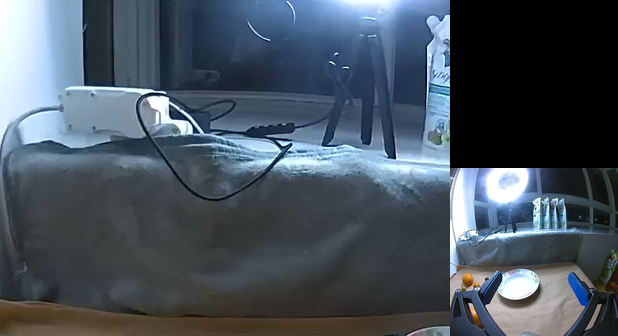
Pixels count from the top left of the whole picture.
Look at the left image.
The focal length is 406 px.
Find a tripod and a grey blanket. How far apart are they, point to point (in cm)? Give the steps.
Tripod: pixel (368, 73), depth ≈ 46.2 cm
Grey blanket: pixel (305, 221), depth ≈ 40.0 cm
Difference across the image ≈ 22.0 cm
Depth difference = 46.2 − 40.0 = 6.2 cm
Distance = √(difference across the image² + depth difference²) = √(22.0² + 6.2²) = 22.9 cm
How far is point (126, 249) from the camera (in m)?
0.434
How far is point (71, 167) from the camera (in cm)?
41.9
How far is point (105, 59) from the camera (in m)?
1.006
